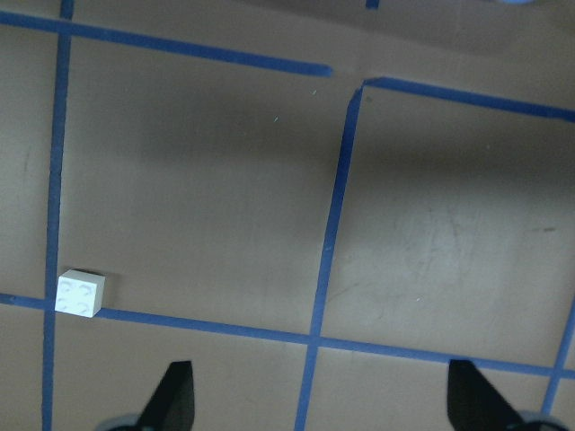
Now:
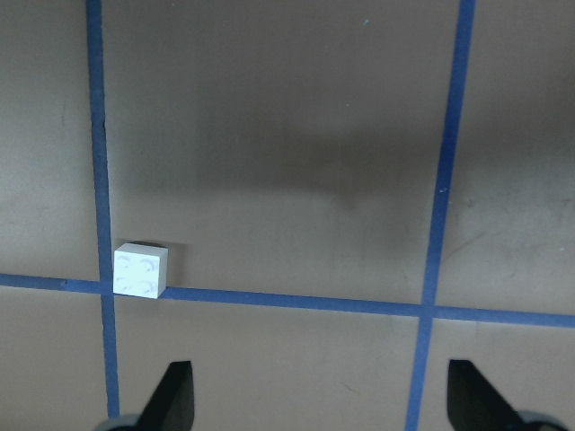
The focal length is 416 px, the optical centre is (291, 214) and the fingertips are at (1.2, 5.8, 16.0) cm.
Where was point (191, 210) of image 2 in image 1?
[127, 246]
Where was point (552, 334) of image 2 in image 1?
[410, 364]
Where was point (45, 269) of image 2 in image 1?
out of view
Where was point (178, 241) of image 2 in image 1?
[114, 271]
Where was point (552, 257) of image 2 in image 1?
[410, 305]
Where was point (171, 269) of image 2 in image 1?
[106, 294]
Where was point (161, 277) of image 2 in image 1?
[97, 300]
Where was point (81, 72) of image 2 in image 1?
[45, 131]
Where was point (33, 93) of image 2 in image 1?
[3, 144]
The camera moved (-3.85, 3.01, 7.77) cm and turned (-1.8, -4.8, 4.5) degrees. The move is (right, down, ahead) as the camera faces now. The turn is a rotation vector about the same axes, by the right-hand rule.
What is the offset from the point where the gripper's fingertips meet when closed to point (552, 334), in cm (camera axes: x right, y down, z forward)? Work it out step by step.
Same point in image 1: (410, 364)
Lens distortion: small
With the camera's turn undone = (410, 364) rotated by (1.8, 4.8, -4.5) degrees = (458, 342)
Parallax in x = 458 - 552 = -94 px
Pixels from centre = 458 - 291 = 167 px
Depth = (focal length * move right - pixels from centre * move ahead) / parallax = (416 * (-3.85) - 167 * 7.77) / (-94) = (-1601.6 - 1297.59) / (-94) = -2899.19 / (-94) = 30.8 cm
Right of the camera = (x - centre x) * depth / focal length = (552 - 291) * 30.8 / 416 = 19.3 cm
Down from the camera = (y - centre y) * depth / focal length = (334 - 214) * 30.8 / 416 = 8.9 cm
From the fingertips = (right, down, depth) - fingertips = (19.3, 8.9, 30.8) - (1.2, 5.8, 16.0) = (18.1, 3.1, 14.8) cm
Between the fingers? no
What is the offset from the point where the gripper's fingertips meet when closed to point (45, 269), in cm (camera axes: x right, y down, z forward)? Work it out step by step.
Same point in image 1: out of view, so can't triangulate
Depth by eye ≈ 31.2 cm
Right of the camera = (x - centre x) * depth / focal length = (45 - 291) * 31.2 / 416 = -18.4 cm
Down from the camera = (y - centre y) * depth / focal length = (269 - 214) * 31.2 / 416 = 4.1 cm
From the fingertips = (right, down, depth) - fingertips = (-18.4, 4.1, 31.2) - (1.2, 5.8, 16.0) = (-19.6, -1.7, 15.2) cm
Between the fingers? no
